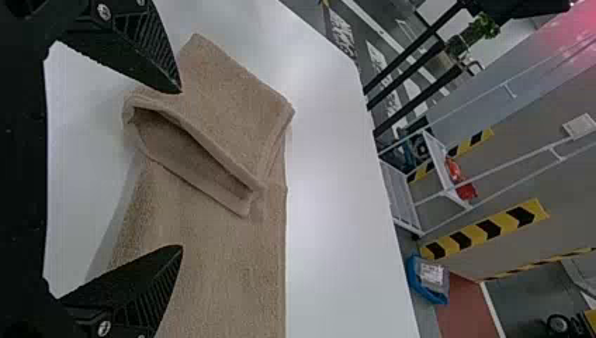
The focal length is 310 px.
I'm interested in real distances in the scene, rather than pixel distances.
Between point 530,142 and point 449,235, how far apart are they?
30.24 inches

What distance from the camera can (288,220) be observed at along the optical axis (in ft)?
1.214

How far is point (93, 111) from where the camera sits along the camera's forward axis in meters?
0.284

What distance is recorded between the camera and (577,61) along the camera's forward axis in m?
1.824

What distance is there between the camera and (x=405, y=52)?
2.021m

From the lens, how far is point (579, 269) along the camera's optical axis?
15.591ft

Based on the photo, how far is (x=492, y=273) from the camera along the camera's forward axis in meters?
2.364

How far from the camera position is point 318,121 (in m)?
0.545

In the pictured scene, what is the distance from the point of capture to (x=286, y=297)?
0.311 metres

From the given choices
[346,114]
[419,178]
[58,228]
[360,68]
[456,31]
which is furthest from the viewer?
[456,31]

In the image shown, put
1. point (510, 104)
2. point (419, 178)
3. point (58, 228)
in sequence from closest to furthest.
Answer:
point (58, 228) → point (510, 104) → point (419, 178)

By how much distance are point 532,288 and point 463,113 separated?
7.972 feet

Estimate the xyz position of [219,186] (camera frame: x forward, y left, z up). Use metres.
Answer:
(0.317, 0.086, -0.020)

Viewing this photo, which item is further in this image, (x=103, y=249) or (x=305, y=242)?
(x=305, y=242)

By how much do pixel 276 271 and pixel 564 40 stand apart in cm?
253.8

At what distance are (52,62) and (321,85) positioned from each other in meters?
0.449

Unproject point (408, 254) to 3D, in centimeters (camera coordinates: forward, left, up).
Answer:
(206.4, -71.8, -58.6)

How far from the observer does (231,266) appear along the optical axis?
286 millimetres

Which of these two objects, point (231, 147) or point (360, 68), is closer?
point (231, 147)

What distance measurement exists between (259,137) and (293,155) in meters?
0.068

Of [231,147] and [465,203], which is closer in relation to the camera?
[231,147]

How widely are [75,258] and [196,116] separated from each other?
0.606 ft

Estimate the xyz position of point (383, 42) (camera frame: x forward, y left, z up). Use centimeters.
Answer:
(483.2, -127.9, 198.0)
